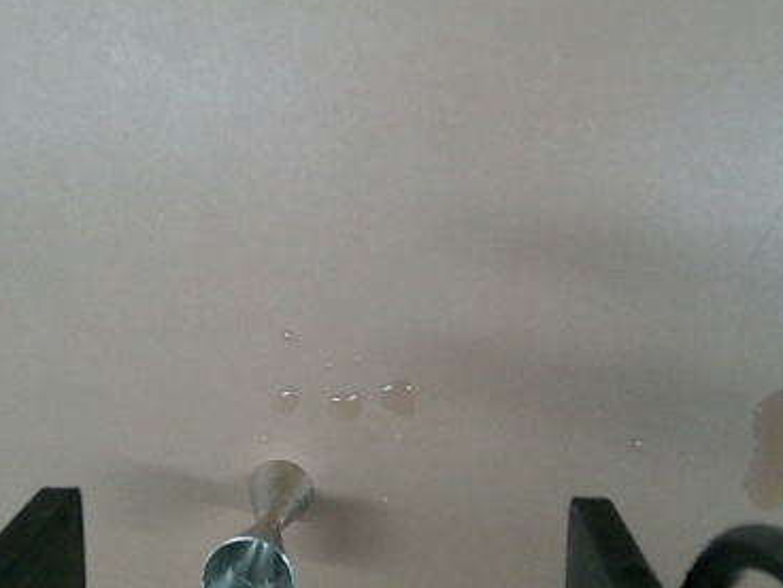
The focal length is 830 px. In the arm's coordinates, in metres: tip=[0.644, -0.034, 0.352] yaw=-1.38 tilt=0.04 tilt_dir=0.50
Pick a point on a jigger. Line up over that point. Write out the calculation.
Jigger: pixel (254, 554)
Where the gripper would land: (369, 293)
Offset right in the picture ≈ -0.064 m
Offset up in the picture ≈ -0.131 m
Picture right, in the arm's axes = (cos(yaw), sin(yaw)) = (cos(-1.38), sin(-1.38)) = (0.190, -0.982)
Picture up, in the arm's axes = (-sin(yaw), cos(yaw)) = (0.982, 0.190)
Move = offset right × picture right + offset up × picture up = -0.064 × (0.190, -0.982) + (-0.131) × (0.982, 0.190) = (-0.141, 0.038) m
Target = tip + move = (0.644, -0.034) + (-0.141, 0.038) = (0.503, 0.004) m
Length of the move = √((-0.141)² + 0.038²) = 0.146 m
Lined up before moving (within 0.02 m)? 0.146 ≥ 0.02, so no
